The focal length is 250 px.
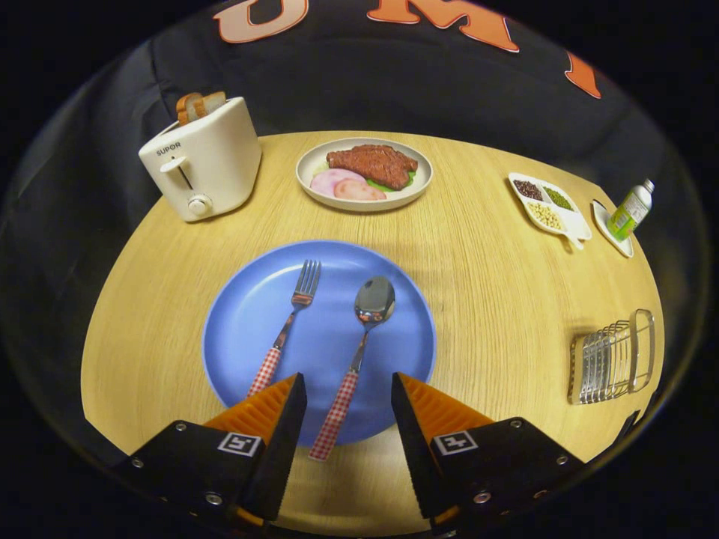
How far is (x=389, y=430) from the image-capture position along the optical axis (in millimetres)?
170

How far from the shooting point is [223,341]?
19.9cm

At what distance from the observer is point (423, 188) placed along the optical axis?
30.2 centimetres

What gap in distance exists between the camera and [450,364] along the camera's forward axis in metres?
0.205

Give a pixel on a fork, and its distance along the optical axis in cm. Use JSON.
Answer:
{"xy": [289, 323], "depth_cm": 21.3}

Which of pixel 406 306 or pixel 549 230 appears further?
pixel 549 230

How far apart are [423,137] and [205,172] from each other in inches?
18.05

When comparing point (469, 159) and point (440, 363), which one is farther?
point (469, 159)

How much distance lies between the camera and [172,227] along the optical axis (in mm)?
316

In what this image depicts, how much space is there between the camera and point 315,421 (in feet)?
0.544

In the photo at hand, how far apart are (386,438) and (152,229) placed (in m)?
0.493

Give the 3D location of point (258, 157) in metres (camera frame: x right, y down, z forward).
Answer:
(-0.184, -0.241, 0.385)

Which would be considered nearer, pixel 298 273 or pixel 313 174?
pixel 298 273

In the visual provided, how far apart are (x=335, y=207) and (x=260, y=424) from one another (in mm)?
301

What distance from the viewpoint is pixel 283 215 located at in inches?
12.63

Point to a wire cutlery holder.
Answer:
[611,359]

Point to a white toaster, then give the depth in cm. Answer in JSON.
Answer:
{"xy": [204, 161], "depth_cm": 22.9}

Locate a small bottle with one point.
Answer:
(631,209)

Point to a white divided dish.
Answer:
(575, 224)

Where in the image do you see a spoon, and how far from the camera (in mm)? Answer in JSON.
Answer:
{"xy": [359, 352], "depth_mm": 207}

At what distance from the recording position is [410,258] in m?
0.276

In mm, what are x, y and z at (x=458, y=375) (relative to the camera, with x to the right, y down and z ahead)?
(95, 113, 198)

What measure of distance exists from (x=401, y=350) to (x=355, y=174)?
0.286 m
